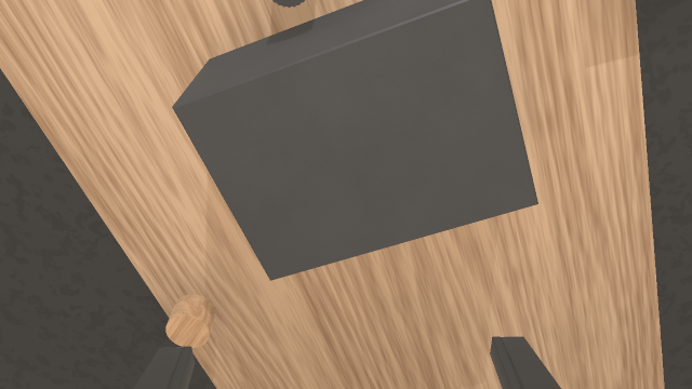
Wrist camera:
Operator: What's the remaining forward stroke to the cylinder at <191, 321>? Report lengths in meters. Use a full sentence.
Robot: Only counting the approach direction, the cylinder at <191, 321> is forward of the fingertip plane by 0.172 meters.
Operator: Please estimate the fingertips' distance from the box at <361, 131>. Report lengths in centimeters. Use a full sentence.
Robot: Measured from the fingertips, the box at <361, 131> is 11.4 centimeters away.
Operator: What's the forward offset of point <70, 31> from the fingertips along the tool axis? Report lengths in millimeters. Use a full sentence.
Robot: Projected onto the approach axis, the distance from the fingertips to point <70, 31> comes to 186 millimeters.
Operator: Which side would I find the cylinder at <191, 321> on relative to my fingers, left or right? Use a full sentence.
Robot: With the gripper as reference, the cylinder at <191, 321> sits to the left.
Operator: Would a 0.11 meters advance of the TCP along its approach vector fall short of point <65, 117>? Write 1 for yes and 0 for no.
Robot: 1
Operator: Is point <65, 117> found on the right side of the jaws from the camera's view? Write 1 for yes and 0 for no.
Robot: 0
